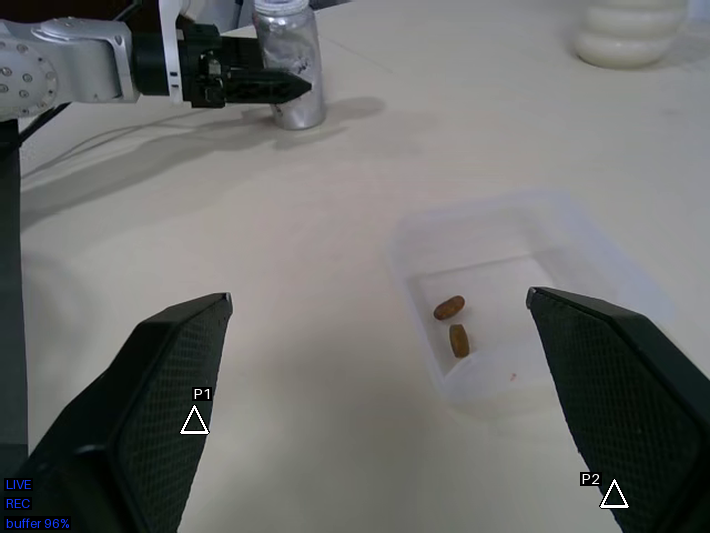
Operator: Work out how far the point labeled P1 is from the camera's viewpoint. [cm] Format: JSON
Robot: {"estimate_cm": 8}
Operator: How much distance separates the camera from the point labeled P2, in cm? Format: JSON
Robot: {"estimate_cm": 7}
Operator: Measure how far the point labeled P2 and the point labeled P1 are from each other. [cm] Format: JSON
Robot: {"estimate_cm": 7}
